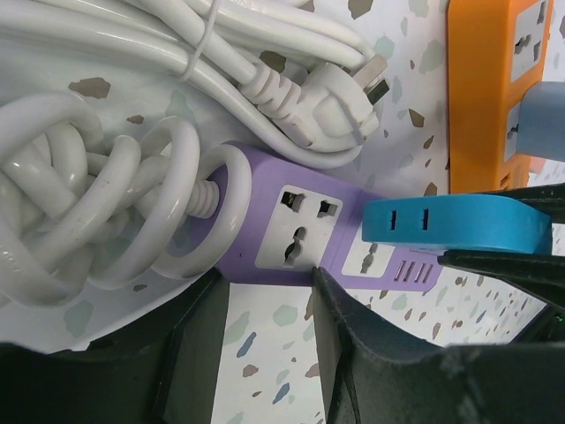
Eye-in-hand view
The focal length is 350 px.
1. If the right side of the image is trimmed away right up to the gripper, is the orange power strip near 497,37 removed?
Yes
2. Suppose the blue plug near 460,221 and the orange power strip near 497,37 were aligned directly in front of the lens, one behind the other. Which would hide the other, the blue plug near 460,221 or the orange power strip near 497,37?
The blue plug
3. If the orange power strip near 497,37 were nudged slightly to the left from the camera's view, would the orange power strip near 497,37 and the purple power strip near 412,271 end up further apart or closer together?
Closer together
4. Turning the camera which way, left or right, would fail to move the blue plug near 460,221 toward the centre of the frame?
Left
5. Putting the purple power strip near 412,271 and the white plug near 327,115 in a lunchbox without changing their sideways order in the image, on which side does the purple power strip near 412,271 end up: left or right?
Right
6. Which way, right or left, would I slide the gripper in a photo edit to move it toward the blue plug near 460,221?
Right
